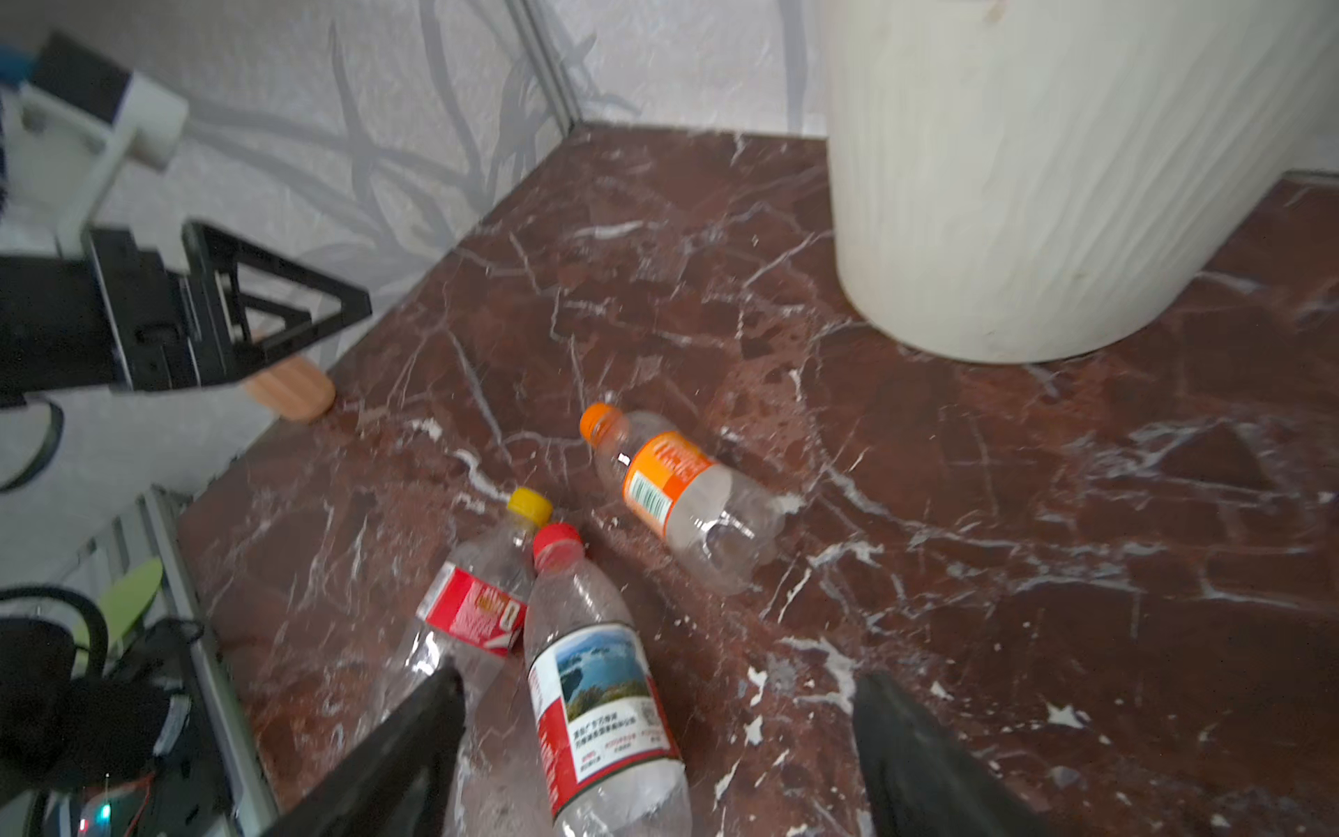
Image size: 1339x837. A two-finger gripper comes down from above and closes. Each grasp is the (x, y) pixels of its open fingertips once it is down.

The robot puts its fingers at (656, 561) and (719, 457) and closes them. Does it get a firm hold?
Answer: Yes

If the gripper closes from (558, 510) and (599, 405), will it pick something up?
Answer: No

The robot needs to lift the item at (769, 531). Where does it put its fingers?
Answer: [[624, 528], [701, 434]]

